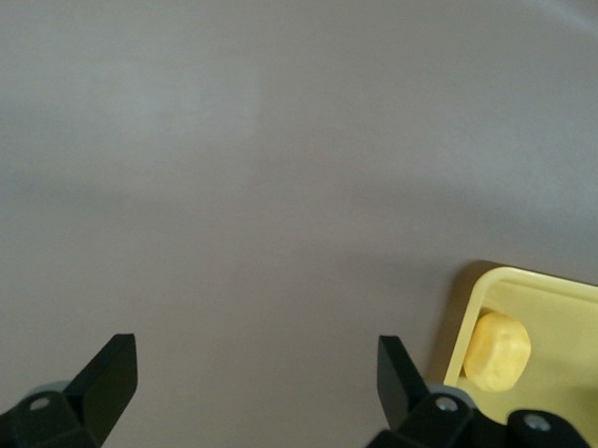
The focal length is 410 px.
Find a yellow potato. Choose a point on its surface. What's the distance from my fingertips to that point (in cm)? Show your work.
Where the fingertips would meet: pixel (258, 362), depth ≈ 16.4 cm
Yellow potato: pixel (500, 347), depth ≈ 44.5 cm
Forward = object depth - fingertip depth = 44.5 - 16.4 = 28.1 cm
Right of the fingertips ≈ 24.7 cm
Down from the fingertips ≈ 9.2 cm
Total distance = √(forward² + right² + down²) = √(28.1² + 24.7² + 9.2²) = 38.5 cm
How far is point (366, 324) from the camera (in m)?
0.497
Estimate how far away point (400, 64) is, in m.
0.447
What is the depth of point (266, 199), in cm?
47.9
